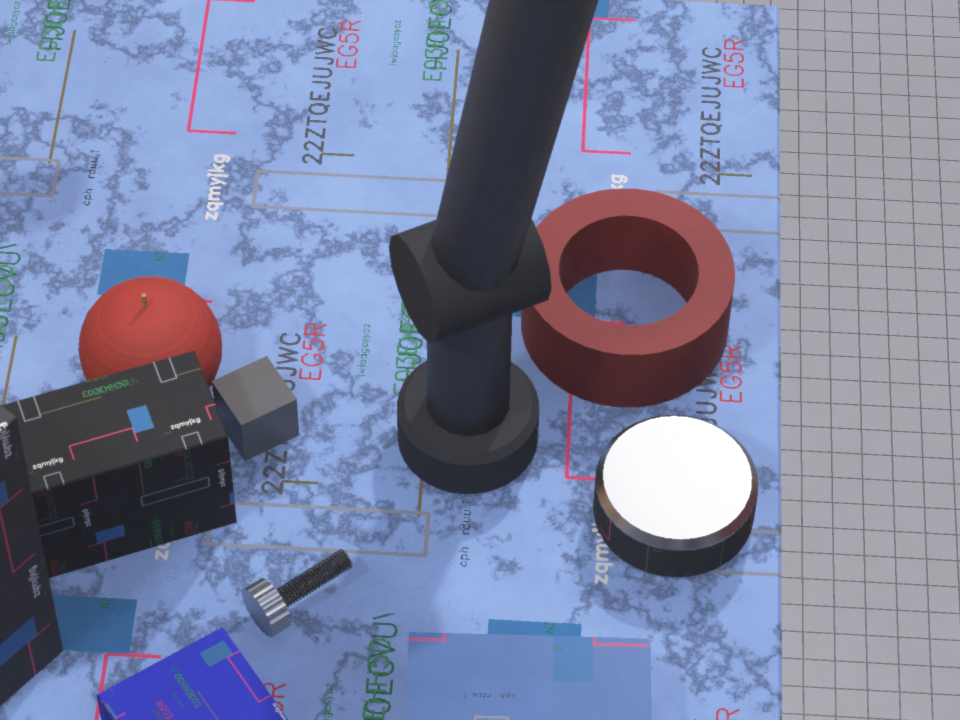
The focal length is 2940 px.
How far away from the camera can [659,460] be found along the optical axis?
5.023 ft

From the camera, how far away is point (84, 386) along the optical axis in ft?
4.923

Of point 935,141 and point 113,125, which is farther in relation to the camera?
point 935,141

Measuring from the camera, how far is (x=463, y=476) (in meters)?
1.541

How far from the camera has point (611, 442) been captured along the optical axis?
1541mm

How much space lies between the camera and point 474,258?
140.0 cm

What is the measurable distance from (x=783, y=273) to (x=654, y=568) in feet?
3.353

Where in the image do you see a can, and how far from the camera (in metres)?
[675, 496], 1.518 metres

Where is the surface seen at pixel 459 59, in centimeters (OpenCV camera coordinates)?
(-1.2, -17.9, 174.6)

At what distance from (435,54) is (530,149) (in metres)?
0.460

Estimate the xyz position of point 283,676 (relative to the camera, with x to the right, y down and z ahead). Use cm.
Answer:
(-10.0, 16.1, 149.2)

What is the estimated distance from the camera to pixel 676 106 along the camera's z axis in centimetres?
172.5

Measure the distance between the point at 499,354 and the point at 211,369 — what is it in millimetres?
166

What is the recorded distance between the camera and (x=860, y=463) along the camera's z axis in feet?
7.856

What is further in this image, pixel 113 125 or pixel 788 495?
pixel 788 495

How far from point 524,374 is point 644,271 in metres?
0.122

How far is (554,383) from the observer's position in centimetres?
160.3

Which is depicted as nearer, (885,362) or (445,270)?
(445,270)
